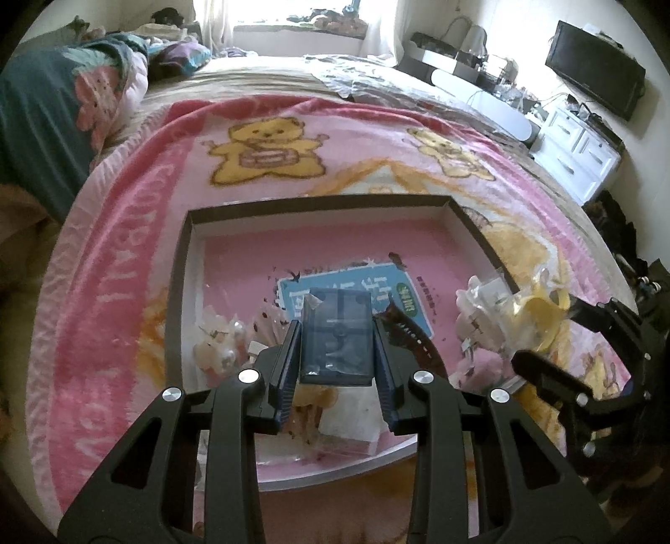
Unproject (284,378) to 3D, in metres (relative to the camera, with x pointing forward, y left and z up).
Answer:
(0.079, 0.017, -0.037)

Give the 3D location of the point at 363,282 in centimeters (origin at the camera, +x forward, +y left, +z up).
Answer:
(23.0, -2.5, -1.4)

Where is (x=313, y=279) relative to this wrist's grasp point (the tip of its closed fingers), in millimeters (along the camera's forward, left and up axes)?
(96, 18, 24)

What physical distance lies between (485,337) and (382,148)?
355mm

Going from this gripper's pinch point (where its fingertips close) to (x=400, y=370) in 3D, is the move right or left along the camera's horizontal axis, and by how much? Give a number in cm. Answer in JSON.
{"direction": "right", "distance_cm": 2.3}

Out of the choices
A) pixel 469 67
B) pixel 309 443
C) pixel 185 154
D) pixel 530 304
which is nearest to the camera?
pixel 530 304

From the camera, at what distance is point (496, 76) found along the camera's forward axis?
1.404m

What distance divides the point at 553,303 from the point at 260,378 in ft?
0.543

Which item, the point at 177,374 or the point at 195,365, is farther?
the point at 195,365

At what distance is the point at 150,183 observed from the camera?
27.2cm

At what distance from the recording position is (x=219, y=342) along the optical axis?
0.504 ft

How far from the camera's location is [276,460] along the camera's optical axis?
13.1cm

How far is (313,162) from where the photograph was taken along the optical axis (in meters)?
0.347

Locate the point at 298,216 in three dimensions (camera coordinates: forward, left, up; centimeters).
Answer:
(25.3, 3.6, 5.0)

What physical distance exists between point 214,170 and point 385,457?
361 millimetres

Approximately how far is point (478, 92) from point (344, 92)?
152.4 centimetres

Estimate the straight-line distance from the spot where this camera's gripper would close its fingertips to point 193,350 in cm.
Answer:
10.3

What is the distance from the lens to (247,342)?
15.6 centimetres

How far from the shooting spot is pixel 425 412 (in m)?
0.065

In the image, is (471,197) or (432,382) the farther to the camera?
(471,197)

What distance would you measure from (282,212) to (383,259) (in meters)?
0.110

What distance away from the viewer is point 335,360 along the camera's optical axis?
9.7 centimetres

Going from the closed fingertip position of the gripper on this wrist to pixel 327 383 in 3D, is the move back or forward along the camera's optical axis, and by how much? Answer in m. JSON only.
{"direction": "back", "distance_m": 0.034}

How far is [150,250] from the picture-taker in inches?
8.56

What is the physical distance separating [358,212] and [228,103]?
0.381 m

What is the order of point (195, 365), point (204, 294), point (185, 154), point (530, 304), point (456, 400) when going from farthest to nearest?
point (185, 154) → point (204, 294) → point (195, 365) → point (530, 304) → point (456, 400)

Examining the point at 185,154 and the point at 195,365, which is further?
the point at 185,154
